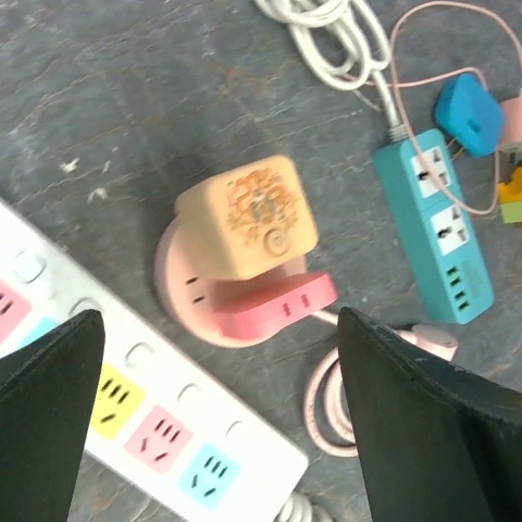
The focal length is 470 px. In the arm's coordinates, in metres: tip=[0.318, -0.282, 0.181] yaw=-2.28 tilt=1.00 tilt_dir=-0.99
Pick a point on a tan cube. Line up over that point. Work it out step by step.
Tan cube: at (246, 223)
Where the gripper would land: (129, 307)
Error right in the image ≈ 0.048 m
Error up in the image ≈ 0.044 m
Image right, in the arm's axes = (cos(yaw), sin(yaw)) = (cos(-2.28), sin(-2.28)) = (-0.651, -0.759)
Image up, in the arm's axes = (-sin(yaw), cos(yaw)) = (0.759, -0.651)
Move = error right × image right + error up × image up = 0.048 × (-0.651, -0.759) + 0.044 × (0.759, -0.651) = (0.002, -0.065) m
Target = tip + move = (0.318, -0.282) + (0.002, -0.065) = (0.320, -0.347) m
Length of the move = √(0.002² + (-0.065)²) = 0.065 m
Lined up to begin with (within 0.02 m)? 0.065 ≥ 0.02, so no
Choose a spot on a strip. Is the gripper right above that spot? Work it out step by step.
Strip: at (434, 223)
Where the gripper would land: (129, 307)
Error right in the image ≈ 0.241 m
Error up in the image ≈ 0.060 m
Image right, in the arm's axes = (cos(yaw), sin(yaw)) = (cos(-2.28), sin(-2.28)) = (-0.651, -0.759)
Image up, in the arm's axes = (-sin(yaw), cos(yaw)) = (0.759, -0.651)
Move = error right × image right + error up × image up = 0.241 × (-0.651, -0.759) + 0.060 × (0.759, -0.651) = (-0.111, -0.222) m
Target = tip + move = (0.318, -0.282) + (-0.111, -0.222) = (0.207, -0.504) m
Length of the move = √((-0.111)² + (-0.222)²) = 0.248 m
Lined up (within 0.02 m)? 0.248 ≥ 0.02, so no
